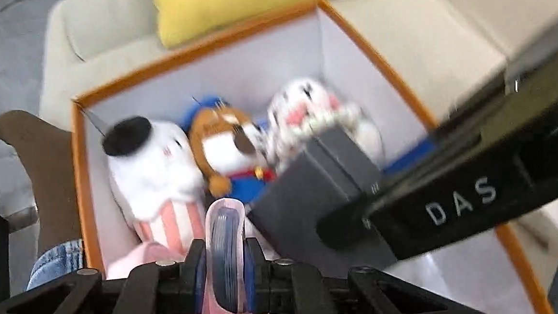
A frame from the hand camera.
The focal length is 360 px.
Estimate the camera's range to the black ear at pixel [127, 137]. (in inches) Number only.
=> 9.3
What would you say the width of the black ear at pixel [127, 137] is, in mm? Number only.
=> 23
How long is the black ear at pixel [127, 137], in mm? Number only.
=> 36
